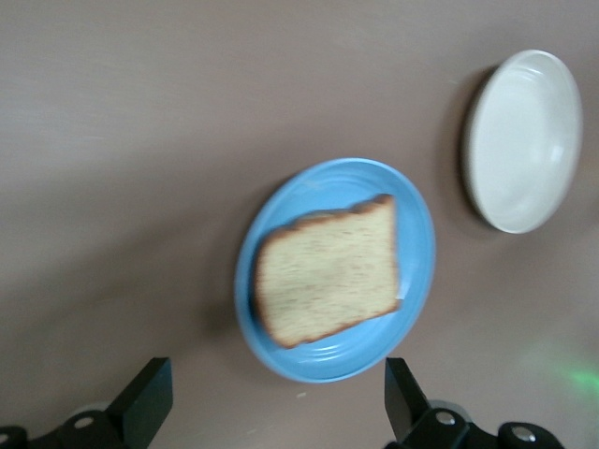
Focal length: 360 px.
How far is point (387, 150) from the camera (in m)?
0.345
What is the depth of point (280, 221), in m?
0.294
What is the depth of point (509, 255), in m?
0.475
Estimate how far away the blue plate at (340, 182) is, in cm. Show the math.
True span ≈ 20.4 cm
Edge pixels: (282, 374), (387, 166)
Span in pixels = sqrt((387 - 282)^2 + (374 - 166)^2) = 233 px
Depth = focal length * true span / span in pixels = 360 * 20.4 / 233 = 31.5 cm
